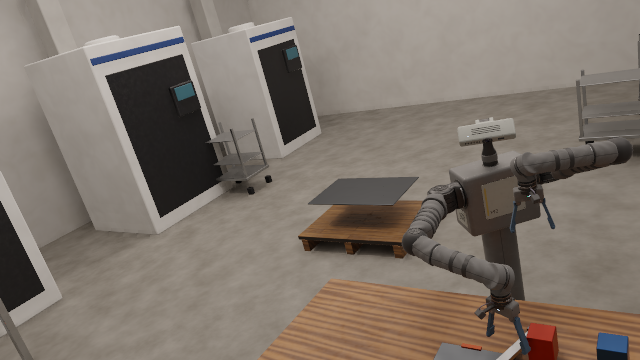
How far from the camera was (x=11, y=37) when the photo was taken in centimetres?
655.4

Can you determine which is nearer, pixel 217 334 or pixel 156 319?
pixel 217 334

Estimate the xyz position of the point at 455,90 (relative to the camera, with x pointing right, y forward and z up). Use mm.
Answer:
(2423, 8740, 1601)

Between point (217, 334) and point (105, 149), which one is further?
point (105, 149)

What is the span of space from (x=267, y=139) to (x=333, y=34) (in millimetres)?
2901

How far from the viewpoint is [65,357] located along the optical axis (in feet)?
13.042

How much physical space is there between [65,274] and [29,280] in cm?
89.1

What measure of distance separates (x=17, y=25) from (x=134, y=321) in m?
4.781

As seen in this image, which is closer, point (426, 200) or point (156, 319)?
point (426, 200)

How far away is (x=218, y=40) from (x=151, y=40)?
177.9cm

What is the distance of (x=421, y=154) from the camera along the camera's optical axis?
255.37 inches

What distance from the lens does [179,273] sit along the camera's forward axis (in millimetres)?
4919

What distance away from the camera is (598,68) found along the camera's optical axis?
7439mm

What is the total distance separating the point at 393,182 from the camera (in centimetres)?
459.1

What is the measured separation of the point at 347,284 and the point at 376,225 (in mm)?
2154

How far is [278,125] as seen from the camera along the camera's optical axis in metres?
7.935

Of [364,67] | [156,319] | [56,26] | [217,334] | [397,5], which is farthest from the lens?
[364,67]

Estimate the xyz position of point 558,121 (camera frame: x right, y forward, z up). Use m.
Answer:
(3.103, 6.358, 0.761)

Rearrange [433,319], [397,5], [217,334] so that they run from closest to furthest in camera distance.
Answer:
1. [433,319]
2. [217,334]
3. [397,5]

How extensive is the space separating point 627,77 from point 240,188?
15.960 ft

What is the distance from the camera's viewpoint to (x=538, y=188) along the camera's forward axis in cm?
175.6

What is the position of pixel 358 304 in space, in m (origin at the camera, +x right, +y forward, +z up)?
(0.170, 2.160, -0.550)

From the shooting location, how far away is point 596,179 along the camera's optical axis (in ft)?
15.010
